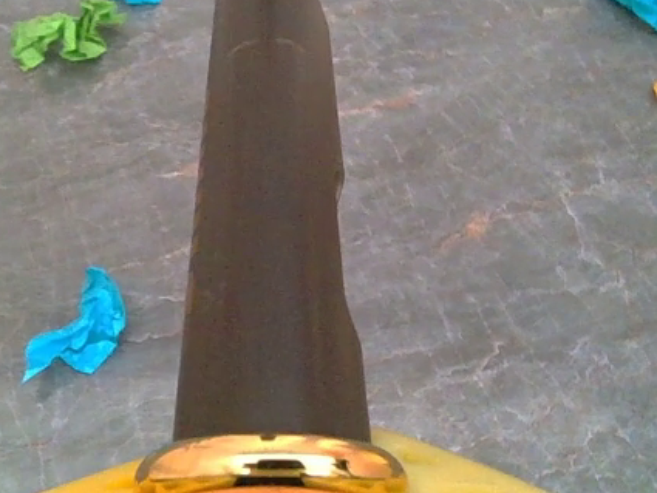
[request] Estimate depth: the dark-bristled brush at (x=268, y=176). In inches, please.
[reply] 3.2
[request] Which of these two is further from the camera: the blue scrap at (x=76, y=328), point (x=146, y=87)?
[reply] point (x=146, y=87)
[request] I'm trying to figure out if point (x=302, y=42) or point (x=215, y=277) is closer to the camera. Which?
[reply] point (x=215, y=277)
[request] How distant is point (x=509, y=422) from point (x=461, y=62), in inches?
[reply] 9.7
[request] So how far away from us is point (x=85, y=246) in this picture, in inches?
[reply] 12.6
